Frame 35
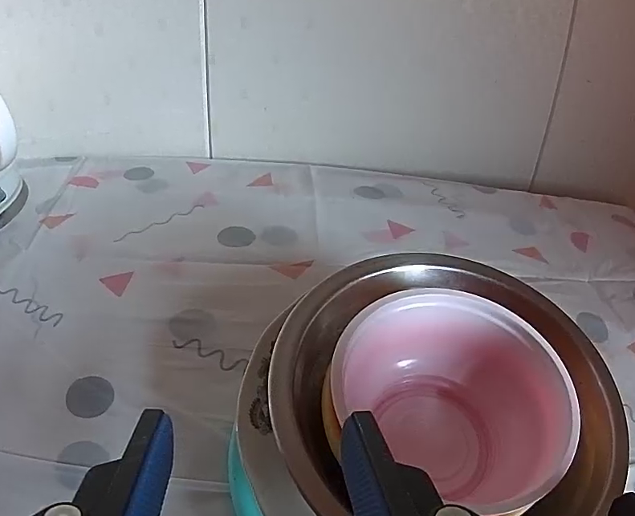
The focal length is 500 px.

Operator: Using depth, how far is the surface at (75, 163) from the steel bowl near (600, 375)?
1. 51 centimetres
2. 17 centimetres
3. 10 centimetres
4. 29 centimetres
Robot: 1.
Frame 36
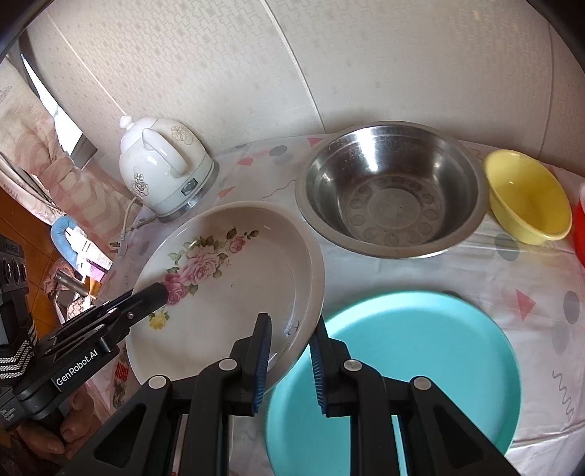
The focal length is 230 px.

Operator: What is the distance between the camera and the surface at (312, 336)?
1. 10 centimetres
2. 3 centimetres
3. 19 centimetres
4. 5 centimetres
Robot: 1.
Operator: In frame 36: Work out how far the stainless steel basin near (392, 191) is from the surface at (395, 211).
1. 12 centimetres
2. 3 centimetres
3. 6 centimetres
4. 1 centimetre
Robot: 2.
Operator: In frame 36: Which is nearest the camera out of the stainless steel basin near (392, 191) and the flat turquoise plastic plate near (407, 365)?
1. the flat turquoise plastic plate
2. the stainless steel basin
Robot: 1.
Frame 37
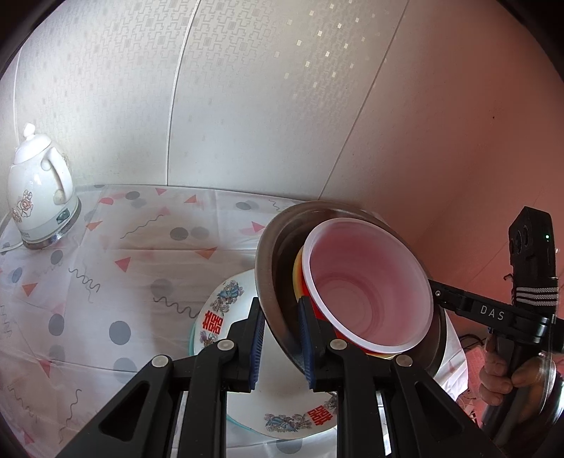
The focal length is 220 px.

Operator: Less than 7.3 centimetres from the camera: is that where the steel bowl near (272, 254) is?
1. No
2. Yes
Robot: 1.
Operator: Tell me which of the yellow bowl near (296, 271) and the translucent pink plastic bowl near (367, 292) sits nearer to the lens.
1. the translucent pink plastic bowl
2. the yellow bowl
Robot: 2.
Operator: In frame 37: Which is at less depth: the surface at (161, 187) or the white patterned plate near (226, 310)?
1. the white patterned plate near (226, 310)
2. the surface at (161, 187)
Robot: 1.
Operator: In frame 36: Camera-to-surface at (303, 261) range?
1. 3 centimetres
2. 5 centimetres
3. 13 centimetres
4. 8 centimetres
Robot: 3.
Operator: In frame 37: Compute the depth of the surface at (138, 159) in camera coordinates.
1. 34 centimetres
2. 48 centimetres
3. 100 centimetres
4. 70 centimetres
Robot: 1.
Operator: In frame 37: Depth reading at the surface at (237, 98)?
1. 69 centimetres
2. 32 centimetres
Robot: 2.
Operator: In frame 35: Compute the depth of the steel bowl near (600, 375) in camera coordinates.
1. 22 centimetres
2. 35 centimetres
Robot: 1.
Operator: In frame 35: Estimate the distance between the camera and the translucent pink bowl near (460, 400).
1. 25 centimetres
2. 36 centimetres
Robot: 1.
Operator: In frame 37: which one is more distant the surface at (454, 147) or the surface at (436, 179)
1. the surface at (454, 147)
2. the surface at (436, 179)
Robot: 2.
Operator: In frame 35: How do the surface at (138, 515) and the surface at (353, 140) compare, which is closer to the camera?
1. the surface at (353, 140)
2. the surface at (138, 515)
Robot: 2.
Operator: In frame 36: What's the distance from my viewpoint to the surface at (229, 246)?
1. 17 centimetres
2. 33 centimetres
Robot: 1.
